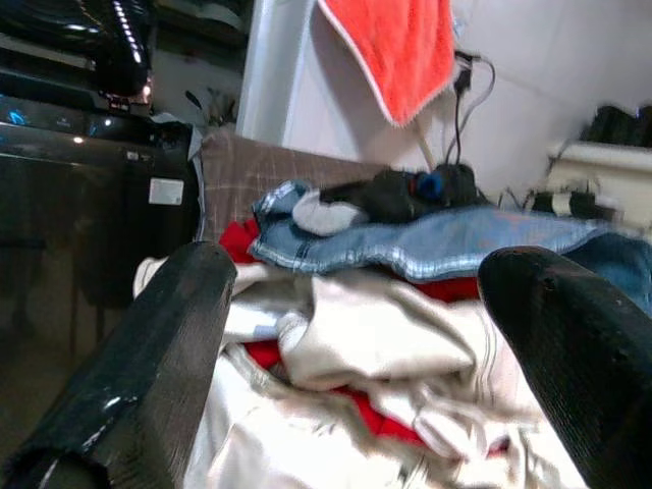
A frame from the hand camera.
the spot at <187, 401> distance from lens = 71 millimetres.
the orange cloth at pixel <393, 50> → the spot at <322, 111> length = 148 millimetres.
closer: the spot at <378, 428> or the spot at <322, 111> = The spot at <378, 428>.
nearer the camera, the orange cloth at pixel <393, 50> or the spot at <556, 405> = The spot at <556, 405>.
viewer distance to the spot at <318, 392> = 309 millimetres.
